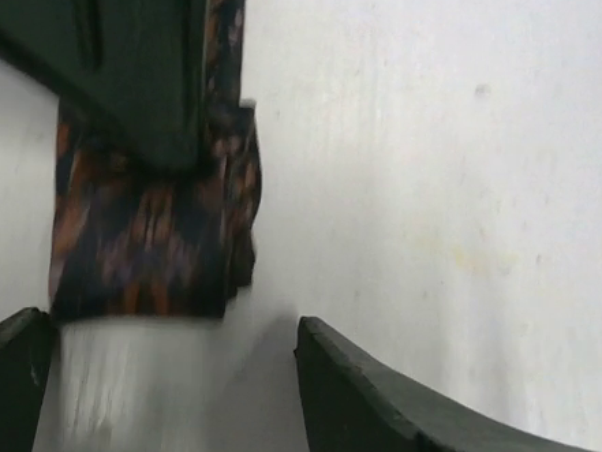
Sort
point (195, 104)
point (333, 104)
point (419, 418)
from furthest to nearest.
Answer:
point (333, 104), point (195, 104), point (419, 418)

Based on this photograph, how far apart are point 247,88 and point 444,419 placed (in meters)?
0.12

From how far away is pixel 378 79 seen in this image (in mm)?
182

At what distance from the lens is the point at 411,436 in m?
0.08

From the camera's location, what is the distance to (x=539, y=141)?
0.614 feet

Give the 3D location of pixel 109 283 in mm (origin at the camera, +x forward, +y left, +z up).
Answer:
(133, 45, -13)

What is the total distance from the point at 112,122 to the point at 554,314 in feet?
0.42

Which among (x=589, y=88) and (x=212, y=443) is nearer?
(x=212, y=443)

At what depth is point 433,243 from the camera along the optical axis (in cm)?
17.1

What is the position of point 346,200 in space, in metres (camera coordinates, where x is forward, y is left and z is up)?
(0.169, -0.012, 0.007)

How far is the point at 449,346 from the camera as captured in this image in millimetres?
163

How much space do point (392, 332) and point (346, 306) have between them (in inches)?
0.54

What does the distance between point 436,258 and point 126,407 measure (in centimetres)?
9.2

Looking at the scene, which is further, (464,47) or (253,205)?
(464,47)

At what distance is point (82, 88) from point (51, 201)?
0.150 ft

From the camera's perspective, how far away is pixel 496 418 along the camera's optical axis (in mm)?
160

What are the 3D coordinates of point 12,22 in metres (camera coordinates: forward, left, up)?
(0.104, 0.053, 0.038)

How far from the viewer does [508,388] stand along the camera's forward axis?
0.16 m

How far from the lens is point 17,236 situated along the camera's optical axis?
0.479ft

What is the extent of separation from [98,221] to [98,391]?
0.04 metres

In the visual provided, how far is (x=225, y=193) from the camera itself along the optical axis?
0.14 m

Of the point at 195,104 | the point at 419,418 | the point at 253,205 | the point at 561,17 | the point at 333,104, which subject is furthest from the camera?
the point at 561,17

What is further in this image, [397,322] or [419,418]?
[397,322]
